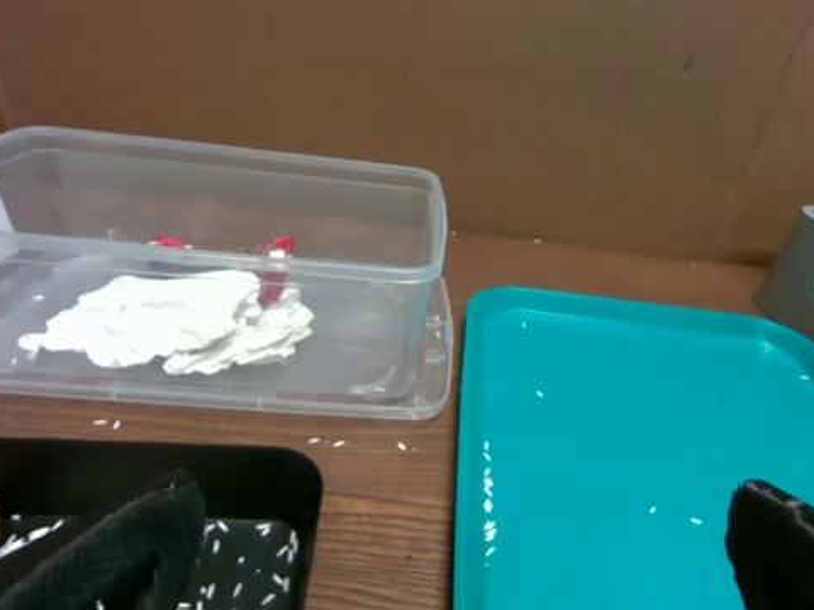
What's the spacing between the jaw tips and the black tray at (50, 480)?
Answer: roughly 9.7 in
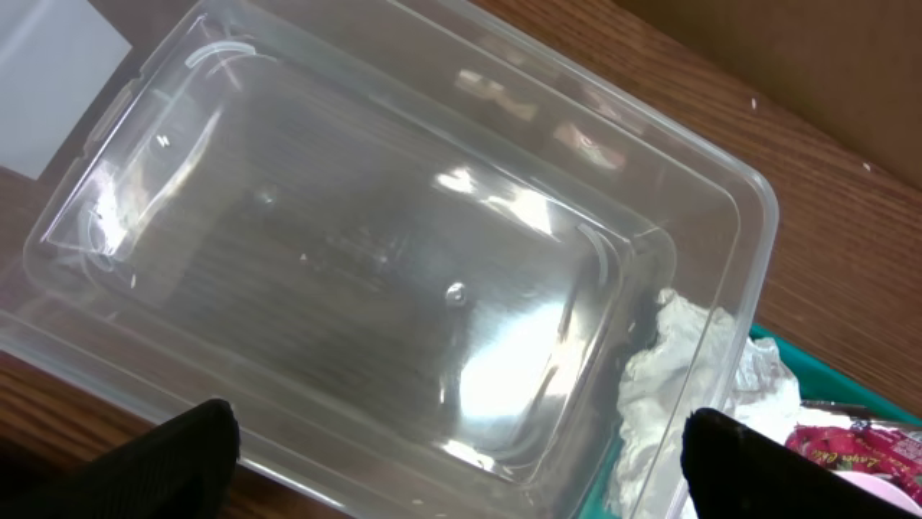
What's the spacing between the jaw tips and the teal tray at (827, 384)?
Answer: roughly 12.0 in
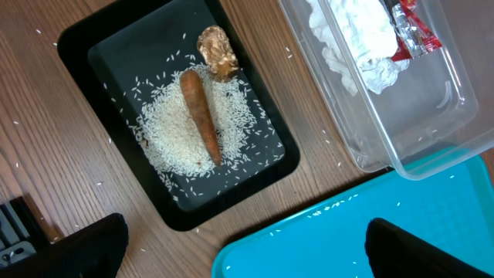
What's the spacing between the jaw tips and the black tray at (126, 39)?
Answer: roughly 12.1 in
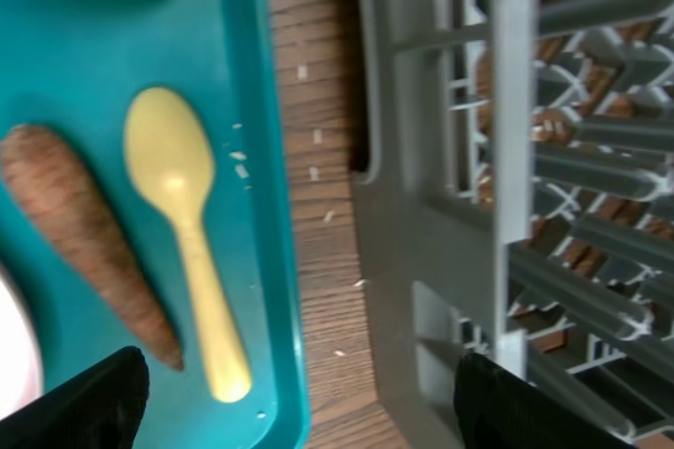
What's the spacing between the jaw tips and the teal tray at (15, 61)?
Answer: roughly 6.1 in
